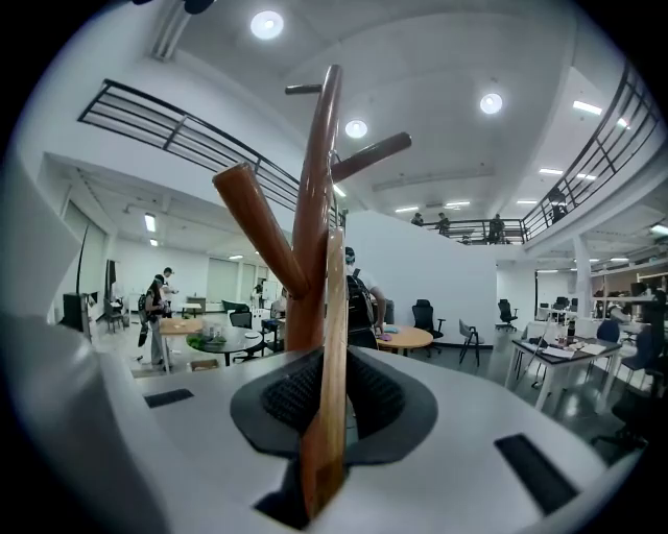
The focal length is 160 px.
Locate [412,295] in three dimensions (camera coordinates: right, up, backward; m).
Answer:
(2.019, -0.723, -3.894)

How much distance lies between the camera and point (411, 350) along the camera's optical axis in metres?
3.381

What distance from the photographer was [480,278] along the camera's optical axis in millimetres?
3206

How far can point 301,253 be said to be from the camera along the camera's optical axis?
0.402 ft

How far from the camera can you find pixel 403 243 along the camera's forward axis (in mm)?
4206

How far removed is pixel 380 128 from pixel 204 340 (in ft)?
16.881

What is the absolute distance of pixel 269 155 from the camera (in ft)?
9.227

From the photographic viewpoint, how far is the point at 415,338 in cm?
183.2

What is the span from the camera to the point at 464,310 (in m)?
3.265

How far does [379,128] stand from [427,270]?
384.9cm

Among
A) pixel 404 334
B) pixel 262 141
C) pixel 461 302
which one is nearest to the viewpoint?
pixel 404 334

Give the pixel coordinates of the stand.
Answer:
(310, 209)

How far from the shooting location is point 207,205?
2023mm

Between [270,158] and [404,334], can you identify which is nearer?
[404,334]

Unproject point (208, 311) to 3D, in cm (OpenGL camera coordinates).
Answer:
(-502.6, -168.9, -507.3)

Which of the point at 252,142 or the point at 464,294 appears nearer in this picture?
the point at 252,142

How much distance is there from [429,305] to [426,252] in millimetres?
1392

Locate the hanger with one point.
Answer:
(331, 343)

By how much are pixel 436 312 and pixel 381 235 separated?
8.591 feet
